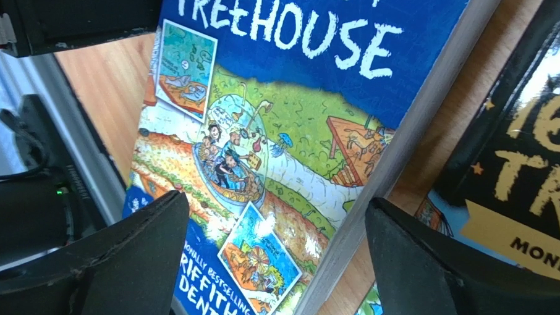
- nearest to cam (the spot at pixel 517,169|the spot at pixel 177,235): the spot at pixel 517,169
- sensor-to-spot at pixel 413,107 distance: 11.5 cm
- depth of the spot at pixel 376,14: 11.4 cm
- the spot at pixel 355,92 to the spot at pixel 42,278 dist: 9.3 cm
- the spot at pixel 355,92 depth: 12.2 cm
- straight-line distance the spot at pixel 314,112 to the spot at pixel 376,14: 3.5 cm
